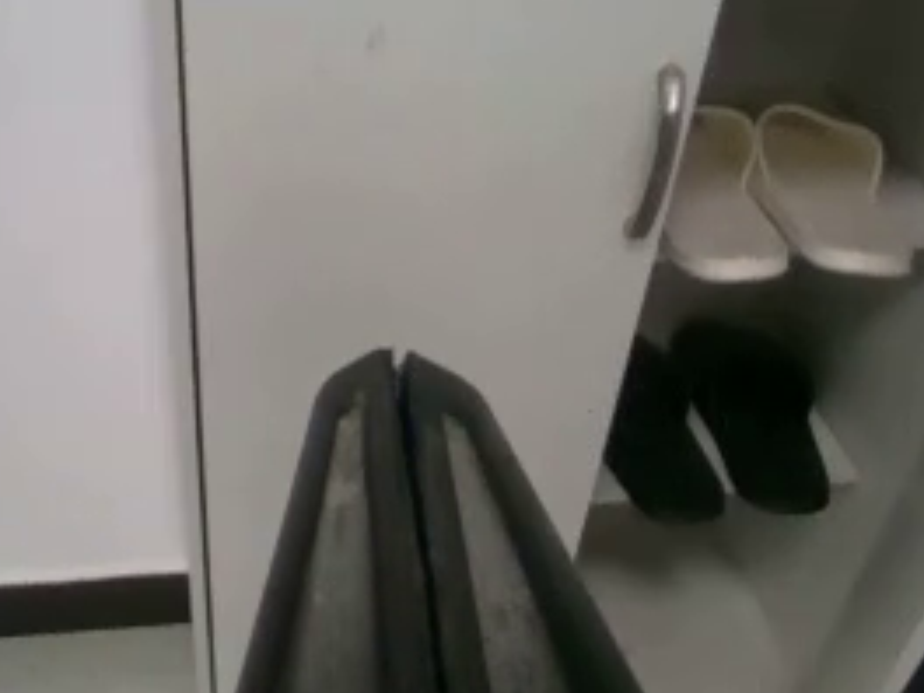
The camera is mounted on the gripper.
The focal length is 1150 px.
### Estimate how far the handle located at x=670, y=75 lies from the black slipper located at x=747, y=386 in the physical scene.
It comes to 45.5 centimetres.

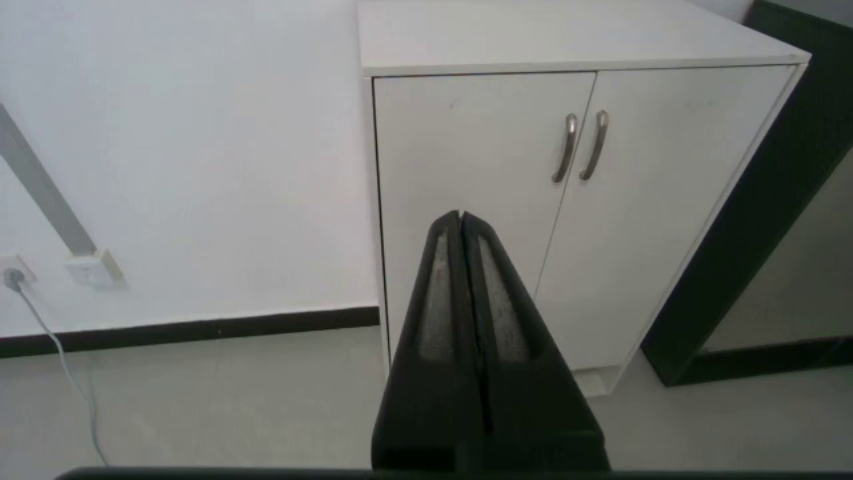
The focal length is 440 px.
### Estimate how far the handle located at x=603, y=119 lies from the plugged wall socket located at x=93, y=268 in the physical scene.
It comes to 101.0 centimetres.

